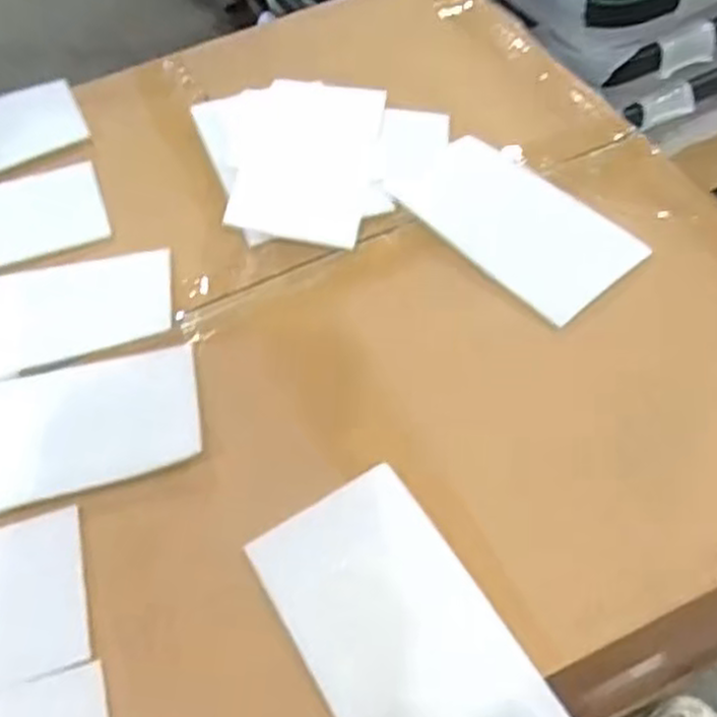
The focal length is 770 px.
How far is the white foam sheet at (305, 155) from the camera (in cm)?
50.0
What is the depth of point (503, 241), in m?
0.46
